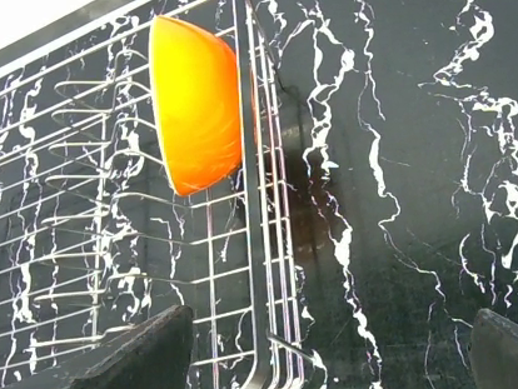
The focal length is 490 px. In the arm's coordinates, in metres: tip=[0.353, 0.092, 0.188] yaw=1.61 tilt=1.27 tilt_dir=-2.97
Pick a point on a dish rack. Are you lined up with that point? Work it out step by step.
Dish rack: pixel (69, 240)
Where the gripper would land, going straight down: (440, 385)
Gap right in the picture ≈ -0.332 m
Gap up in the picture ≈ 0.148 m
Picture right, in the arm's axes = (cos(yaw), sin(yaw)) = (cos(1.61), sin(1.61)) = (-0.039, 0.999)
Picture up, in the arm's axes = (-sin(yaw), cos(yaw)) = (-0.999, -0.039)
Move = gap right × picture right + gap up × picture up = -0.332 × (-0.039, 0.999) + 0.148 × (-0.999, -0.039) = (-0.135, -0.337) m
New position = tip + move = (0.353, 0.092) + (-0.135, -0.337) = (0.218, -0.245) m
Distance to move = √((-0.135)² + (-0.337)²) = 0.363 m
Lined up (within 0.02 m)? 0.363 ≥ 0.02, so no
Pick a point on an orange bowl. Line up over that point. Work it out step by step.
Orange bowl: pixel (192, 64)
Where the gripper would land, going straight down: (440, 385)
Gap right in the picture ≈ -0.104 m
Gap up in the picture ≈ 0.174 m
Picture right, in the arm's axes = (cos(yaw), sin(yaw)) = (cos(1.61), sin(1.61)) = (-0.039, 0.999)
Picture up, in the arm's axes = (-sin(yaw), cos(yaw)) = (-0.999, -0.039)
Move = gap right × picture right + gap up × picture up = -0.104 × (-0.039, 0.999) + 0.174 × (-0.999, -0.039) = (-0.170, -0.111) m
New position = tip + move = (0.353, 0.092) + (-0.170, -0.111) = (0.183, -0.019) m
Distance to move = √((-0.170)² + (-0.111)²) = 0.203 m
Lined up before moving (within 0.02 m)? 0.203 ≥ 0.02, so no
